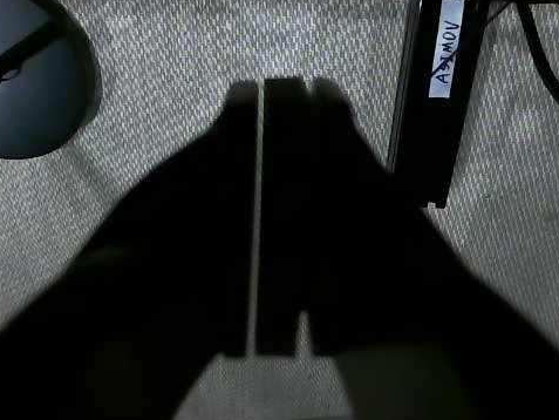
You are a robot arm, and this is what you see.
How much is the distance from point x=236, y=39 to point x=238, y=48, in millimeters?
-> 5mm
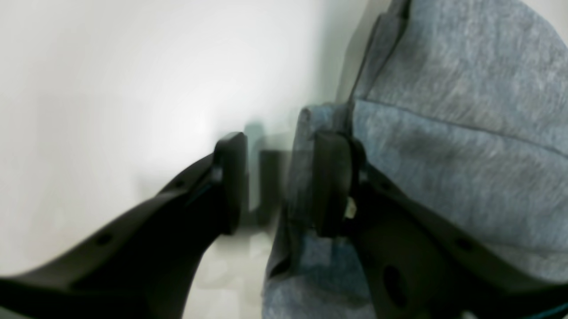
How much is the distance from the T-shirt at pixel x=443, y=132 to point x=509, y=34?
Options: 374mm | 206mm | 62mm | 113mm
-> 62mm
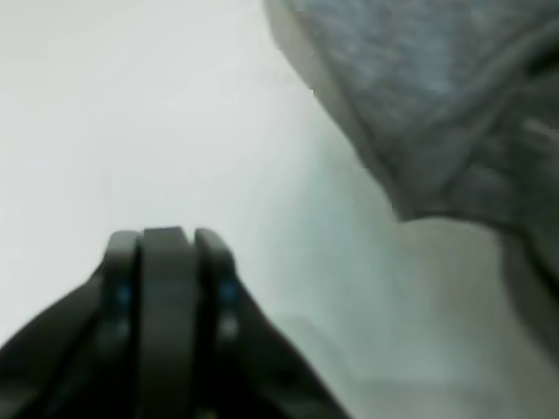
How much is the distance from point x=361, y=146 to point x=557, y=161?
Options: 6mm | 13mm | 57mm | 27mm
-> 57mm
